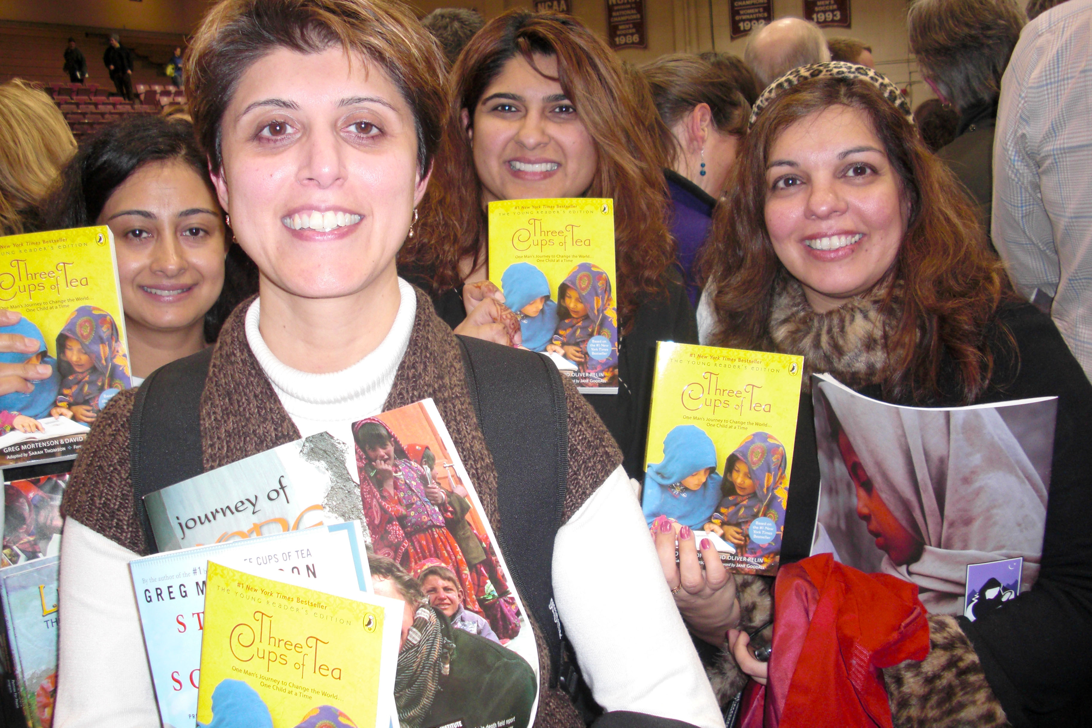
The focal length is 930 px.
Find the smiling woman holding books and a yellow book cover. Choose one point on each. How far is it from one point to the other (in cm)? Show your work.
Smiling woman holding books: at (553, 151), depth ≈ 106.6 cm
Yellow book cover: at (724, 449), depth ≈ 81.1 cm
Gap across the image ≈ 35.1 cm
Depth gap = 106.6 − 81.1 = 25.5 cm
Distance = √(gap across the image² + depth gap²) = √(35.1² + 25.5²) = 43.4 cm
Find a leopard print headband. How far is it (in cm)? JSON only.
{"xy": [839, 74], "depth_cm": 92.2}
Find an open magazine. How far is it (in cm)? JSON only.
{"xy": [932, 488], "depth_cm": 76.9}
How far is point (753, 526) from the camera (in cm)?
81.0
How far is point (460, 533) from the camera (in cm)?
61.9
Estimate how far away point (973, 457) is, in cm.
76.4
